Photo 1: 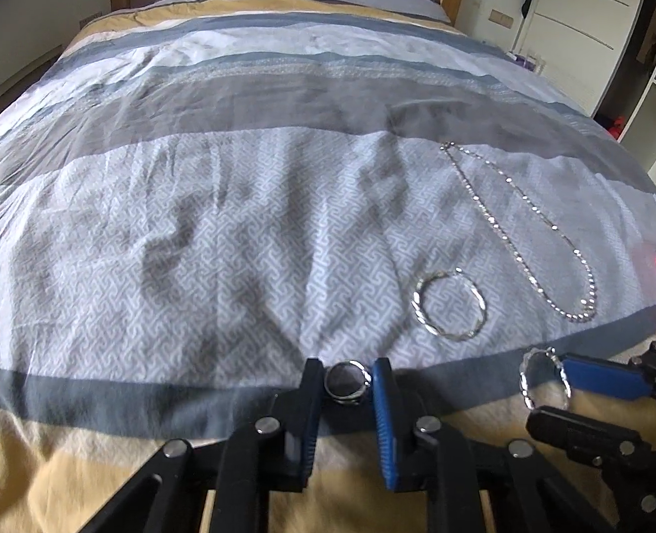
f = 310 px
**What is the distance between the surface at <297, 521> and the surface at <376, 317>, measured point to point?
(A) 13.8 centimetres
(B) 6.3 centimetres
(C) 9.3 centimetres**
C

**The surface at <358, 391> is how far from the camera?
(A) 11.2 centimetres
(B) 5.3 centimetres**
A

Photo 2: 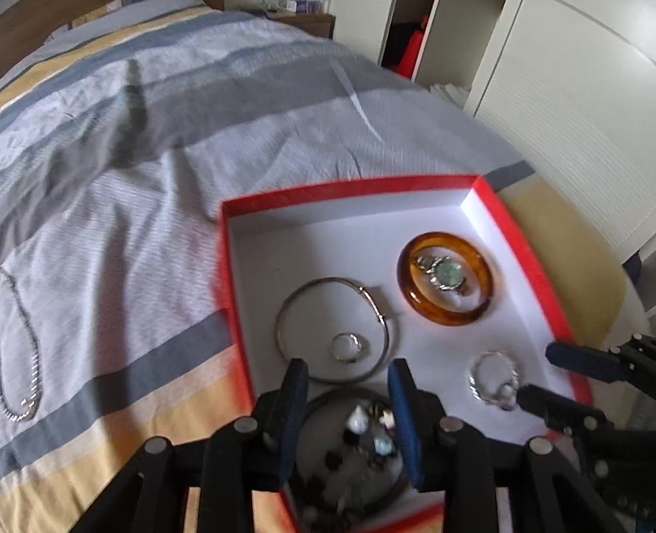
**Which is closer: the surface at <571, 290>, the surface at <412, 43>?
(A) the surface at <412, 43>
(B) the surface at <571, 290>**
B

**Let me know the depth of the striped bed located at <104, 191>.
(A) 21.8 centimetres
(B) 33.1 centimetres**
A

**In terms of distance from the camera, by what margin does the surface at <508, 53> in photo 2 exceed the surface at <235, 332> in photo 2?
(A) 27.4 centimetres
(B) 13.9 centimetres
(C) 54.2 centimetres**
C

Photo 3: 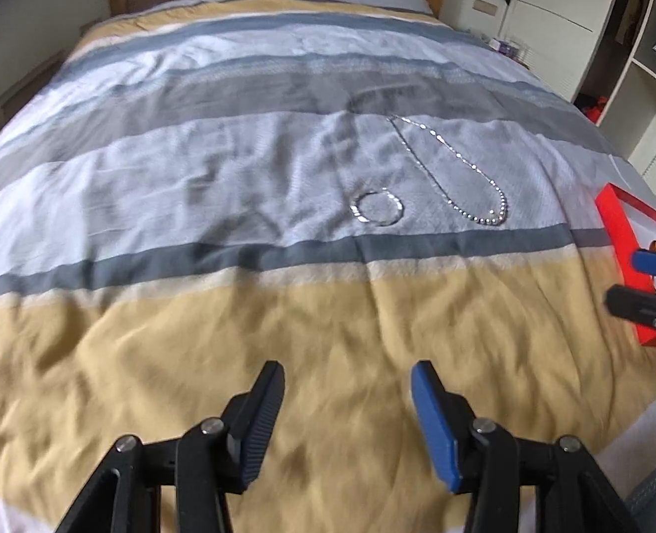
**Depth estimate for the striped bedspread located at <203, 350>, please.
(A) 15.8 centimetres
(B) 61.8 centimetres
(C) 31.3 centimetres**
A

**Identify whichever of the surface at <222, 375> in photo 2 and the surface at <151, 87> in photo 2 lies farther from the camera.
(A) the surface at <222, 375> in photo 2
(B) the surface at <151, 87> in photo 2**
B

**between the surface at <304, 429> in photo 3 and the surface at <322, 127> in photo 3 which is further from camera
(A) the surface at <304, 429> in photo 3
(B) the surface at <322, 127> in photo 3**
B

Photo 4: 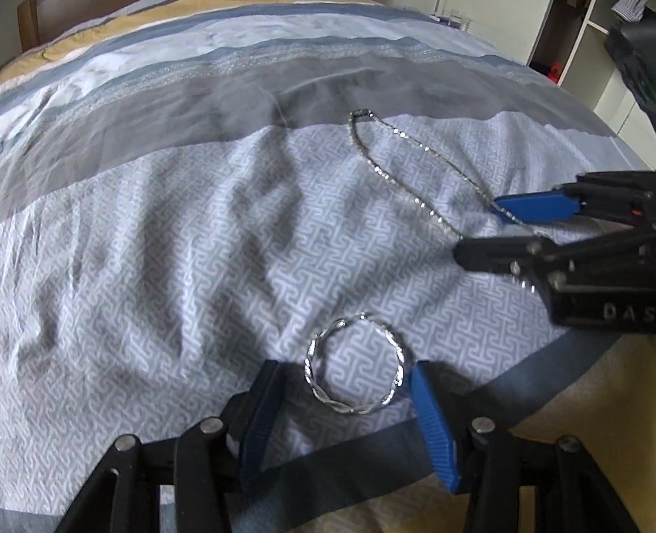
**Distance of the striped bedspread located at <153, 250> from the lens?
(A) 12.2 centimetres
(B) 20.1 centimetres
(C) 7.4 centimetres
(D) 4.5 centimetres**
A

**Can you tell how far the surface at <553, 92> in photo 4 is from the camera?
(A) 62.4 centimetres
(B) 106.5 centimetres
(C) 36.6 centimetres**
C

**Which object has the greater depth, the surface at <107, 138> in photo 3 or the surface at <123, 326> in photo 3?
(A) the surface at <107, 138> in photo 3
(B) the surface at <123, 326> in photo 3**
A

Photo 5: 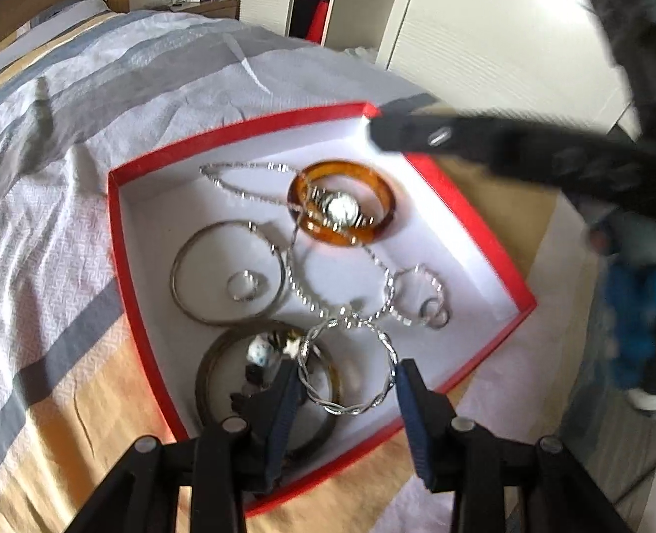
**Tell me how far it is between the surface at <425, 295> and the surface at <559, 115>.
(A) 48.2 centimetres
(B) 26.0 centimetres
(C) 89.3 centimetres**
C

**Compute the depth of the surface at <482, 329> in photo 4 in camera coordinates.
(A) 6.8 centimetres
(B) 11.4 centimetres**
B

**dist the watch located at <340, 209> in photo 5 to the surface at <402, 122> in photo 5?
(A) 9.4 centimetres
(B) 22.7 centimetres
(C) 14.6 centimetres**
A

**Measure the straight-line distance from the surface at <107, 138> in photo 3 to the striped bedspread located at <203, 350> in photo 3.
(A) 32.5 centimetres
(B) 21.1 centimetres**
A

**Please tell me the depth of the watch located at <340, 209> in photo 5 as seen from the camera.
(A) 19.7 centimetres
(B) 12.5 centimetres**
A

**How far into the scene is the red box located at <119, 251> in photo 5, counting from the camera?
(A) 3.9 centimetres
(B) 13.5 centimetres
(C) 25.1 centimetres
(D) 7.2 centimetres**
B

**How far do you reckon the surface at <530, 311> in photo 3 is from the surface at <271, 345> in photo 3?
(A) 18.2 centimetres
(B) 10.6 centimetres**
A

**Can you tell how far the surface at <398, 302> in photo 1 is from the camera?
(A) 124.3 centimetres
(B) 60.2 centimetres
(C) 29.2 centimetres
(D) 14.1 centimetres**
D

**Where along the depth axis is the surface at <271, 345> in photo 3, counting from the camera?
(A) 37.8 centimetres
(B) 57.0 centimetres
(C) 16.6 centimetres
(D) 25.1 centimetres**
C

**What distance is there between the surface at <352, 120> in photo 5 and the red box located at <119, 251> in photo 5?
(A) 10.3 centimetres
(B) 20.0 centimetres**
B

